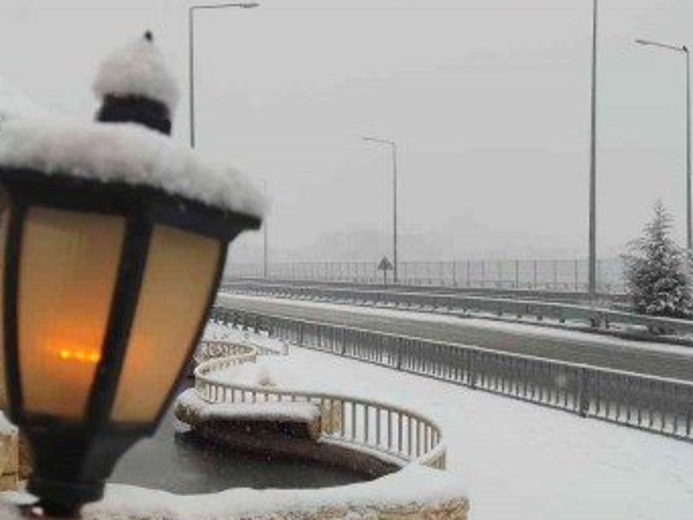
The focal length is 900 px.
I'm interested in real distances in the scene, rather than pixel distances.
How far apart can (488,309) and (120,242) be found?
36550 millimetres

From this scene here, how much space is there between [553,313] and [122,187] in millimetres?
32347

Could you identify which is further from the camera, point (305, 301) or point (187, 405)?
point (305, 301)

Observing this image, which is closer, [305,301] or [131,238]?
[131,238]

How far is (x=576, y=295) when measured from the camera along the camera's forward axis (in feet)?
134

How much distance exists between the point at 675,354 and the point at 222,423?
13209 millimetres

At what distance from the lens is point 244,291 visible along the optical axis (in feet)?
191

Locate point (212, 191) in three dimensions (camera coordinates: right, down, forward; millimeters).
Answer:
(-230, -117, 1537)

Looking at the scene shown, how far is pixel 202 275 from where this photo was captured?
1608 millimetres

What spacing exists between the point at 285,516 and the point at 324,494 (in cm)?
60

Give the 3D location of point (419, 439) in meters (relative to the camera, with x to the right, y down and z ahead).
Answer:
(1.18, 2.91, 14.61)

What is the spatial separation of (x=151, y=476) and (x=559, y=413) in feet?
26.7

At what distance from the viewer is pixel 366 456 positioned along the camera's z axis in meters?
15.4

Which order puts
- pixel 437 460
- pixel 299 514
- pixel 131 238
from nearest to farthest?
pixel 131 238, pixel 299 514, pixel 437 460

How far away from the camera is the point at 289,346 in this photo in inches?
1088

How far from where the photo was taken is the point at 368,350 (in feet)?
80.0

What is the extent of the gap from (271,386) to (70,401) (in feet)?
50.8

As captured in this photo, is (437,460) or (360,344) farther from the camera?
(360,344)

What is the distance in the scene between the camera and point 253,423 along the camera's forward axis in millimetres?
16298

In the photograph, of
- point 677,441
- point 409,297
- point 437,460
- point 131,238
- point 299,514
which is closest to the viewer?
point 131,238

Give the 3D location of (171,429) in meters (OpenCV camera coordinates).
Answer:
(-3.54, 3.43, 18.22)

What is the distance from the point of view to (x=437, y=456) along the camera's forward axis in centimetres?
1224

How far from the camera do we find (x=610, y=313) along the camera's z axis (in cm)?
2889
